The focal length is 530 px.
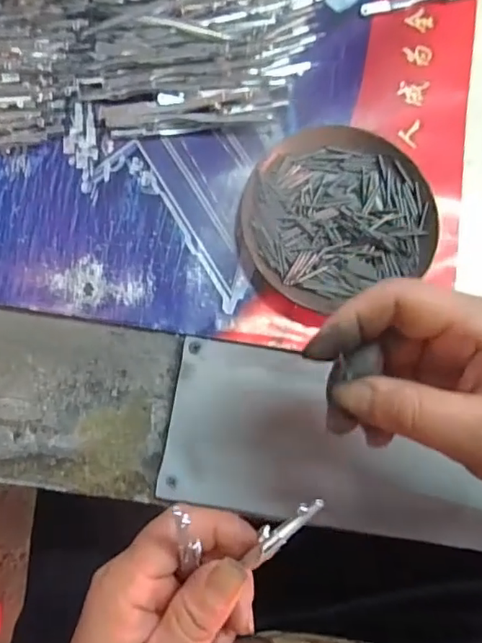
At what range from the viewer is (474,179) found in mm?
361

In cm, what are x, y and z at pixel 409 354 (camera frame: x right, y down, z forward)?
(7.1, 1.4, 23.7)

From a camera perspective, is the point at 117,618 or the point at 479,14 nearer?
the point at 117,618

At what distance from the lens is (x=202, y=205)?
13.27 inches

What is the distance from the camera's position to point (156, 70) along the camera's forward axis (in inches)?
13.06

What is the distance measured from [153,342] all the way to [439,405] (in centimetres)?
17.2

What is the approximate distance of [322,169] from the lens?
0.341 m

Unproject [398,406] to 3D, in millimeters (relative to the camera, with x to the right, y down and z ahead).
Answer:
(59, 33, 211)

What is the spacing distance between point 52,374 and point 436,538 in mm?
241

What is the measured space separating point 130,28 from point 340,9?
0.474ft

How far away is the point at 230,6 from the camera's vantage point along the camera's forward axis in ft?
1.097

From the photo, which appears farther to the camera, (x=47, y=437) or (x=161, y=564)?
(x=47, y=437)

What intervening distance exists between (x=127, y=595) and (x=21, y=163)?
26.2 cm

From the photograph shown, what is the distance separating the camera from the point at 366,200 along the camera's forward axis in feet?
1.125

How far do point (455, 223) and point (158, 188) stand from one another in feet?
0.627

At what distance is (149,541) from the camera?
0.732 feet

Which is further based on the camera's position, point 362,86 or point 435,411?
point 362,86

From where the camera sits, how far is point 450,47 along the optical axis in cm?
37.2

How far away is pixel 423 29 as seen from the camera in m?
0.373

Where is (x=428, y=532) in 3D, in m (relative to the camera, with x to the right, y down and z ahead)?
(0.102, 0.118, 0.310)

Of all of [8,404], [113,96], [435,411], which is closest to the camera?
[435,411]

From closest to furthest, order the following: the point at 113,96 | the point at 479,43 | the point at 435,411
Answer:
the point at 435,411 < the point at 113,96 < the point at 479,43

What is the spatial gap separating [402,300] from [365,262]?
12.0cm
